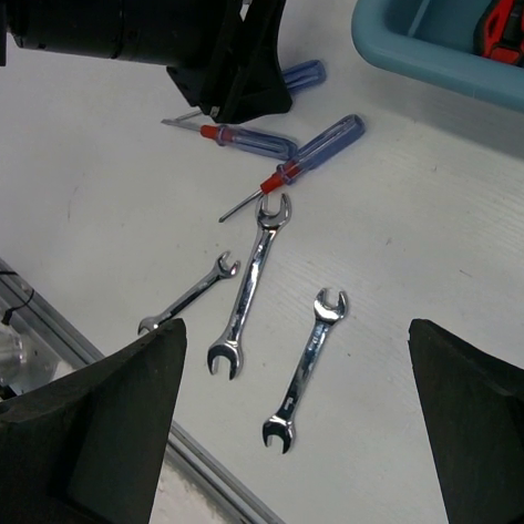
[INFO] Euclidean distance to the blue-handled screwdriver near (348, 130) from fingertips: 24 cm.
[INFO] the wrench near (279, 427) left/right of gripper: Left.
[INFO] approach-axis distance from the fingertips to the wrench near (279, 427): 7 cm.
